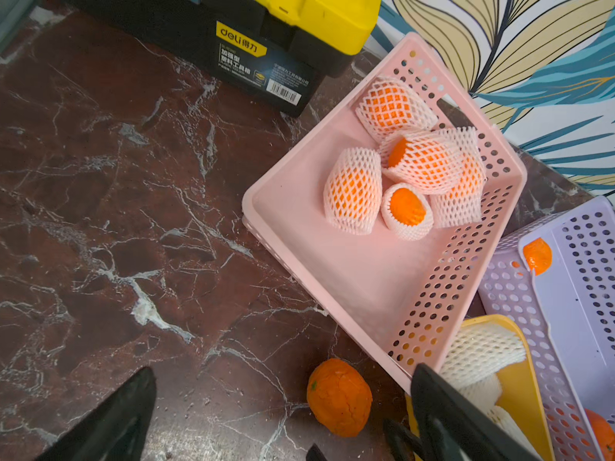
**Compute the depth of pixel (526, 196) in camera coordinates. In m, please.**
The depth is 0.537 meters.

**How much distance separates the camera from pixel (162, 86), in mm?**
Depth: 295 millimeters.

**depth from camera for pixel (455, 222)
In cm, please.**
Somewhere near 38.9 centimeters.

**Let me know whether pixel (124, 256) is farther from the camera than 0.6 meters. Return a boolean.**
False

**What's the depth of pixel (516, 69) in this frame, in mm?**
It's 456 millimeters away.

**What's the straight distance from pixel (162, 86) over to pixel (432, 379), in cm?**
Just about 36.4 centimeters.

